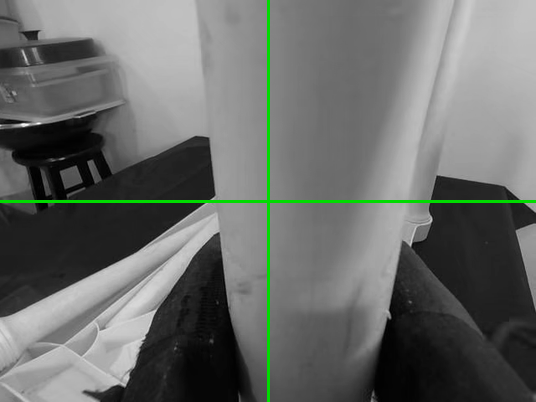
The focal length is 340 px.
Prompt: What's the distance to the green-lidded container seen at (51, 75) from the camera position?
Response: 0.829 m.

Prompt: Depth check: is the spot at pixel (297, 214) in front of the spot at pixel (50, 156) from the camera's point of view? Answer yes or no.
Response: Yes.

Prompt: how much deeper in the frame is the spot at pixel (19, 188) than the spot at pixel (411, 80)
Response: 0.937 m.

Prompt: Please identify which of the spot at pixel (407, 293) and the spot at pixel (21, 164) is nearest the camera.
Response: The spot at pixel (407, 293).

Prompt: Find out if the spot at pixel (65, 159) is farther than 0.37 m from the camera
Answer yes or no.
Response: Yes.

